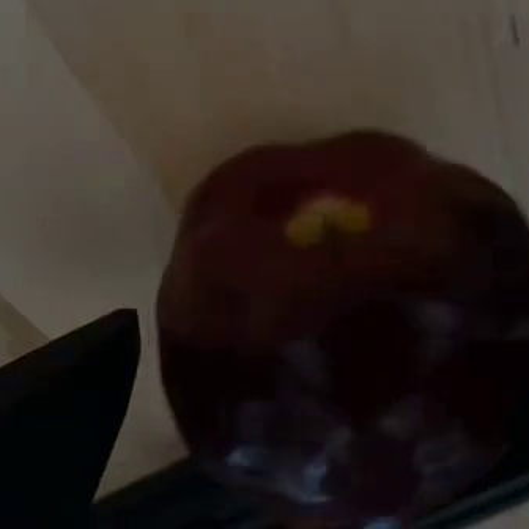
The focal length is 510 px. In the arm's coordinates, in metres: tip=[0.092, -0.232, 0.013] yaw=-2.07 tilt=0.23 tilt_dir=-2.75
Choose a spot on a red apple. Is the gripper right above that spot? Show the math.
Red apple: pixel (347, 303)
Spot straight below the gripper: (326, 339)
Offset right in the image ~ -0.004 m
Offset up in the image ~ 0.025 m
Image right, in the arm's axes = (cos(yaw), sin(yaw)) = (cos(-2.07), sin(-2.07)) = (-0.479, -0.878)
Image up, in the arm's axes = (-sin(yaw), cos(yaw)) = (0.878, -0.479)
Move = offset right * image right + offset up * image up = -0.004 * (-0.479, -0.878) + 0.025 * (0.878, -0.479) = (0.024, -0.008) m
Goal = tip + move = (0.092, -0.232) + (0.024, -0.008) = (0.116, -0.240) m
Distance to move = sqrt(0.024**2 + (-0.008)**2) = 0.025 m
Lined up (within 0.02 m)? 0.025 >= 0.02, so no
